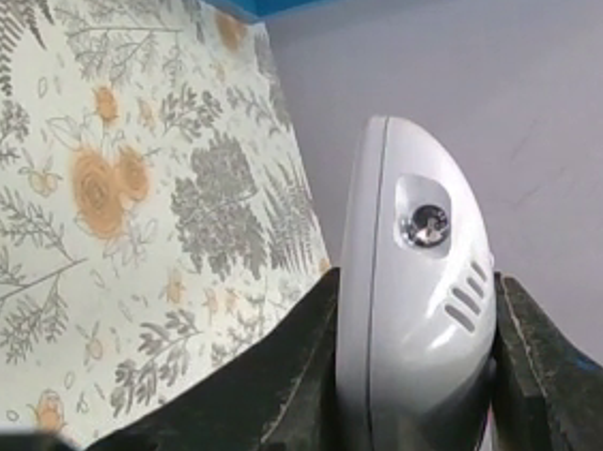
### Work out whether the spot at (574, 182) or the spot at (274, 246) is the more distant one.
the spot at (574, 182)

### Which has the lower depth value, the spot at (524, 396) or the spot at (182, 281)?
the spot at (524, 396)

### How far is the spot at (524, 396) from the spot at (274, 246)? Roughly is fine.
around 22 inches

